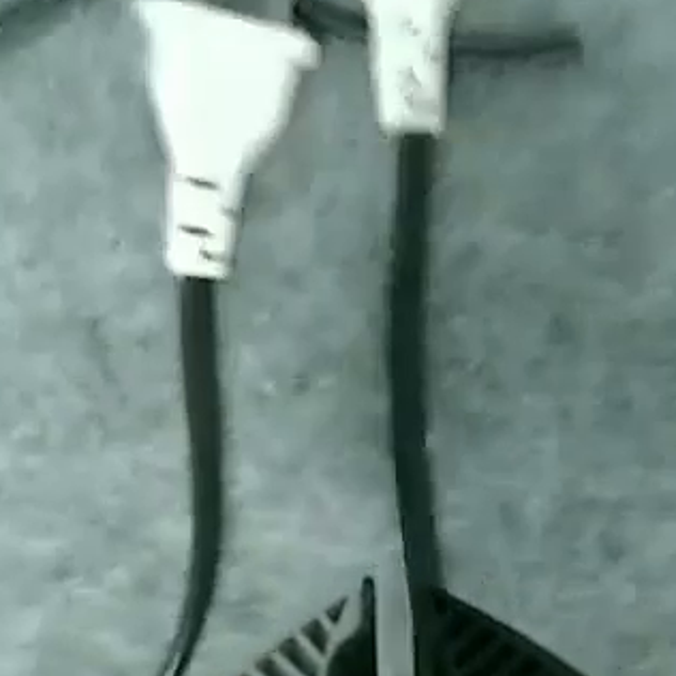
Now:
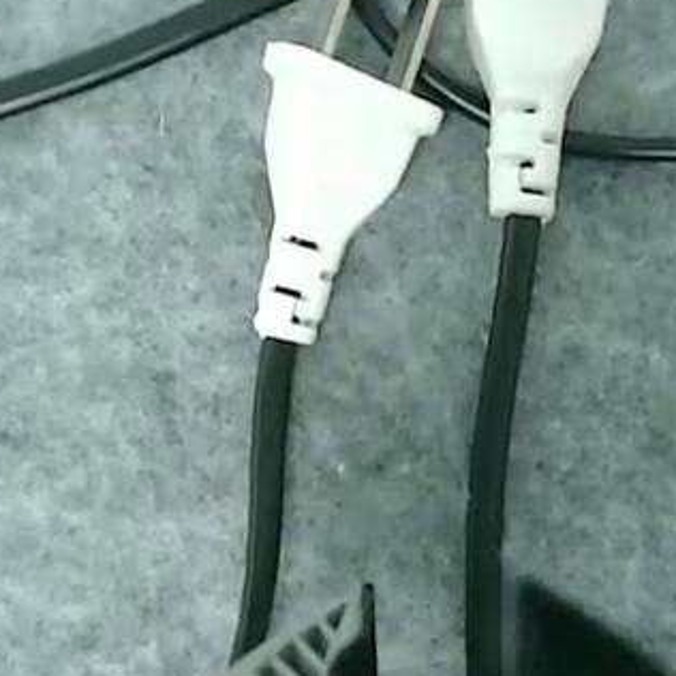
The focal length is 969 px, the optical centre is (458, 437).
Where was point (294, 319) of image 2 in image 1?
[204, 255]
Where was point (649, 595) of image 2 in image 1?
[568, 468]
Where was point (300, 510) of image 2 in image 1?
[235, 432]
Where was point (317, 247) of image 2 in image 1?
[213, 185]
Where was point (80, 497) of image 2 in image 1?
[34, 441]
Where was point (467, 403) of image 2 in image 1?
[378, 312]
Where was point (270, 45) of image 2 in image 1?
out of view
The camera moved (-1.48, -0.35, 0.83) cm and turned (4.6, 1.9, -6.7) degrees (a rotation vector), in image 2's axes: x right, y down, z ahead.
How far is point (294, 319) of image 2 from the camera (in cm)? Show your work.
Same point in image 1: (204, 255)
Lens distortion: small
Without the rotation = (204, 255) rotated by (-4.6, -1.9, 6.7) degrees = (191, 303)
Parallax in x = 191 − 294 = -103 px
Pixels from centre = 191 − 458 = -267 px
Depth = (focal length × move right − pixels from centre × move ahead) ÷ parallax = (969 × (-1.48) − (-267) × 0.83) ÷ (-103) = (-1434.12 − (-221.61)) ÷ (-103) = -1212.51 ÷ (-103) = 11.8 cm
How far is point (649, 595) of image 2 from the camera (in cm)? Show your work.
Same point in image 1: (568, 468)
Lens distortion: small
Without the rotation = (568, 468) rotated by (-4.6, -1.9, 6.7) degrees = (527, 557)
Parallax in x = 527 − 649 = -122 px
Pixels from centre = 527 − 458 = 69 px
Depth = (focal length × move right − pixels from centre × move ahead) ÷ parallax = (969 × (-1.48) − 69 × 0.83) ÷ (-122) = (-1434.12 − 57.27) ÷ (-122) = -1491.39 ÷ (-122) = 12.2 cm
